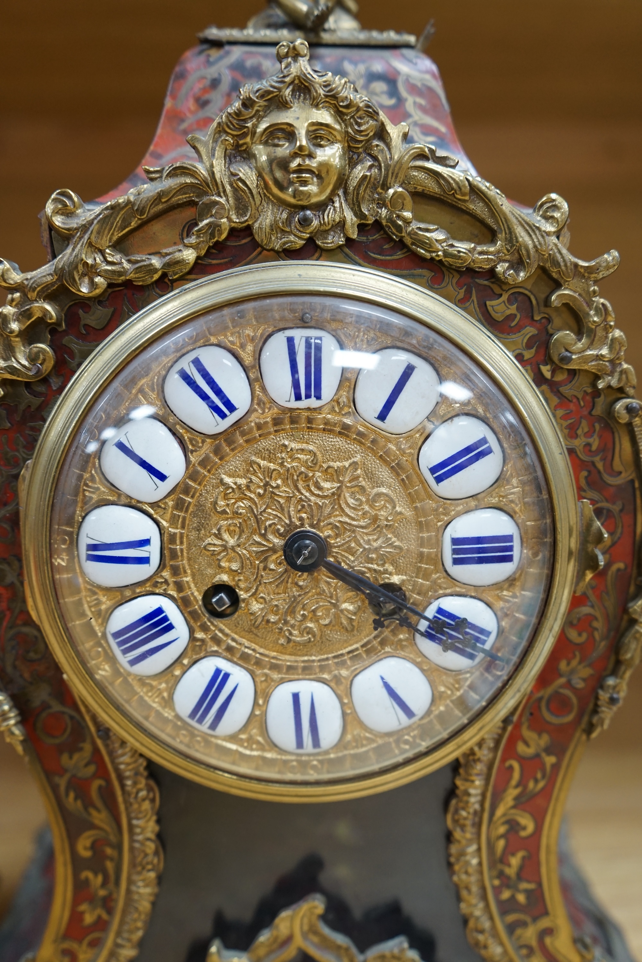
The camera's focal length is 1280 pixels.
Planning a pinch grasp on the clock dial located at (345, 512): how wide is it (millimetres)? I'd say 135 millimetres.
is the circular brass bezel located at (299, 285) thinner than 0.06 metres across no
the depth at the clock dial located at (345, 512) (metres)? Depth: 0.345 metres.
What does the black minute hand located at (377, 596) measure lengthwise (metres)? It measures roughly 0.067 metres.
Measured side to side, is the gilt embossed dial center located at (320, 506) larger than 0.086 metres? no
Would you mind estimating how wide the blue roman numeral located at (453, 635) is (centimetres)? Maybe 0.9 centimetres.
